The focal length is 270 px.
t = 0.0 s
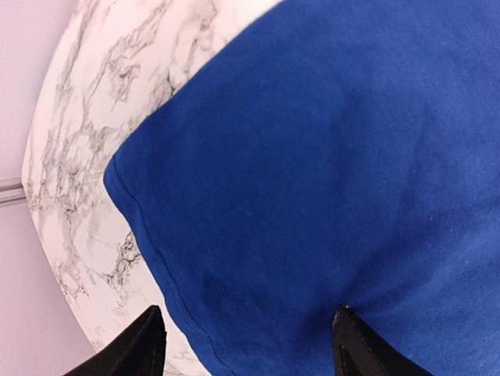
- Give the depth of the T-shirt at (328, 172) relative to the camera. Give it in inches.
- roughly 3.3 in
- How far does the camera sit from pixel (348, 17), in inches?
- roughly 2.9 in
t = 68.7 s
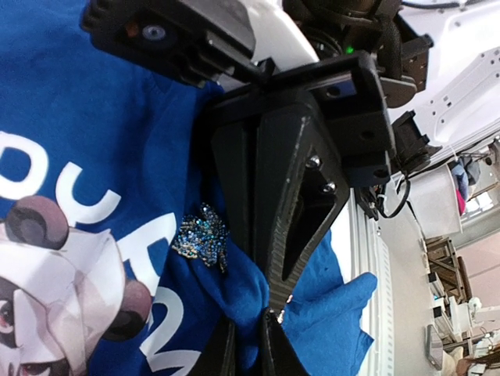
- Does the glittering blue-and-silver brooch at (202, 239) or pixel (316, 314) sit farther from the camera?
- pixel (316, 314)
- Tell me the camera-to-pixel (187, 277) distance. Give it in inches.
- roughly 3.8 in
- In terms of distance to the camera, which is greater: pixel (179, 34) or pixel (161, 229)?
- pixel (161, 229)
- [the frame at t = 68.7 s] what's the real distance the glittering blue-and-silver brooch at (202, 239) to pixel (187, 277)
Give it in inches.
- roughly 0.7 in
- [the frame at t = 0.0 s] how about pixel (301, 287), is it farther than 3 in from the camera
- yes
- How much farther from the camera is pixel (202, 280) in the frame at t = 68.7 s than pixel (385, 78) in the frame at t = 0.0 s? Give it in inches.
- 0.9 in
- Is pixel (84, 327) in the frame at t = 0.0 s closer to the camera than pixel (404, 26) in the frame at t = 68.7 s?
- no
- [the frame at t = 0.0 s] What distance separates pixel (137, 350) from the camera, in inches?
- roughly 2.6 in
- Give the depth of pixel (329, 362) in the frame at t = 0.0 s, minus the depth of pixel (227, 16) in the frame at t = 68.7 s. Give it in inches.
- 0.9 in
